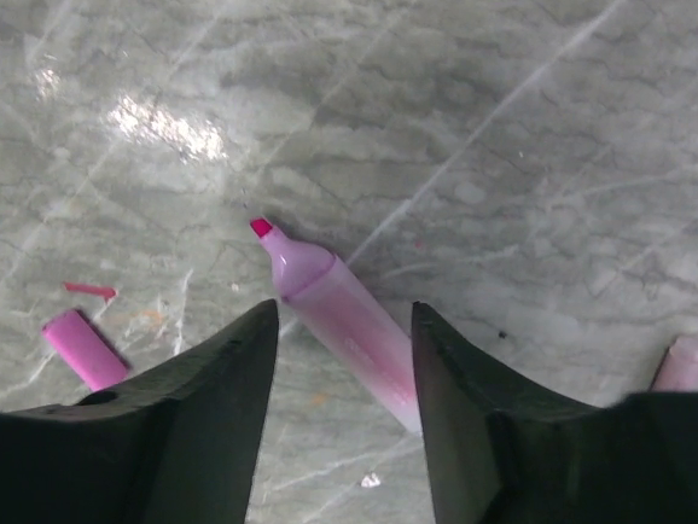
Determine whether pixel (x=86, y=71) or pixel (x=594, y=268) is closer to the camera.
Options: pixel (x=86, y=71) | pixel (x=594, y=268)
Answer: pixel (x=86, y=71)
How far back from the lens is pixel (x=83, y=315)?
Options: 10.4 cm | 6.6 cm | 16.5 cm | 4.2 cm
Answer: 16.5 cm
Can you tell if pixel (x=69, y=292) is more than 20 cm away from the camera?
Options: Yes | No
Answer: No
So how far is pixel (x=86, y=71) from pixel (x=69, y=292)?
Options: 3.5 cm | 0.8 cm | 7.3 cm | 1.7 cm
Answer: 7.3 cm
Estimate the camera's range to pixel (x=232, y=9).
Options: 5.9 cm | 8.5 cm | 12.4 cm | 4.0 cm
Answer: 12.4 cm
Estimate the distance that separates pixel (x=594, y=268) and pixel (x=83, y=315).
Options: 9.1 cm | 17.8 cm | 34.9 cm | 4.6 cm
Answer: 17.8 cm
For this image, determine the depth of pixel (x=537, y=128).
Options: 9.6 cm | 6.6 cm | 4.5 cm | 14.1 cm
Answer: 14.1 cm
What's the camera's distance to pixel (x=588, y=145)?
Options: 9.0 cm | 14.3 cm
Answer: 14.3 cm
